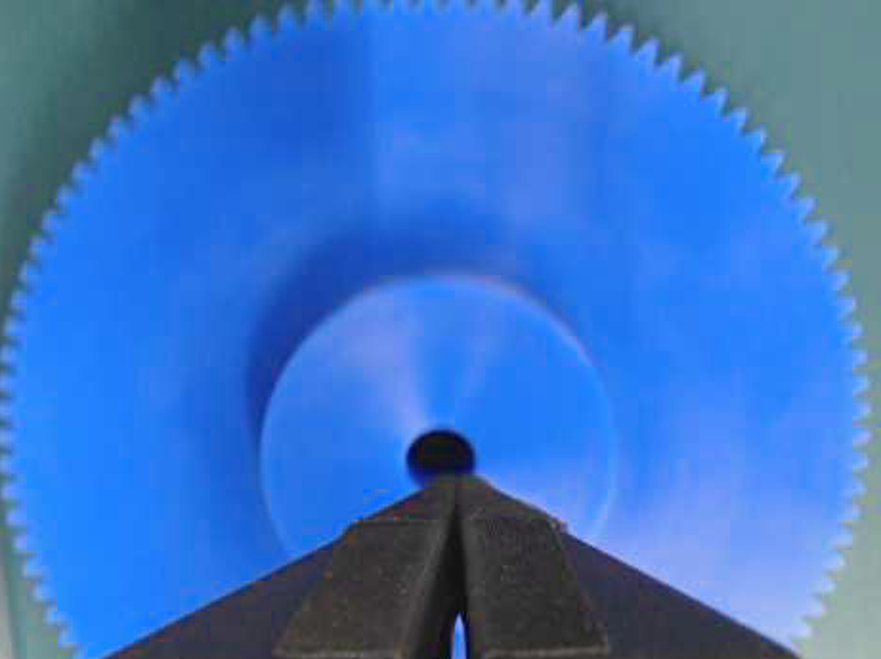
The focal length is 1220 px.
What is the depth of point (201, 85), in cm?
20.7
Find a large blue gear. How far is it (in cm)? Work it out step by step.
Location: (383, 228)
Edges: (9, 339), (845, 314)
Size in the image = √((845 − 9)² + (339 − 314)²) = 836 px
Actual size ≈ 14.9 cm
Distance = focal length × actual size ÷ size in the image = 1220 × 14.9 ÷ 836 = 21.7 cm
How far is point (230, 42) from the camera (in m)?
0.21
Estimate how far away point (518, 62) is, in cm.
20.8
